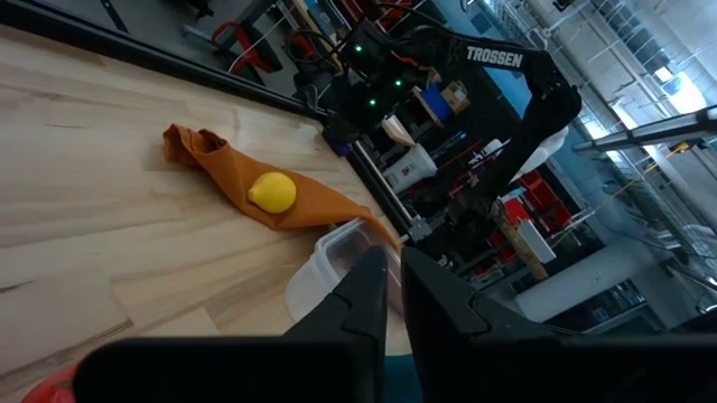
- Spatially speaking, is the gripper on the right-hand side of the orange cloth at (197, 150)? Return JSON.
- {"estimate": true}
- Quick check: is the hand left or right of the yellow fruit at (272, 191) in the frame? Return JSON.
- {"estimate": "right"}
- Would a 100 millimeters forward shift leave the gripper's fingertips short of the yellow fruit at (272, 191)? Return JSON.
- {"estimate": true}
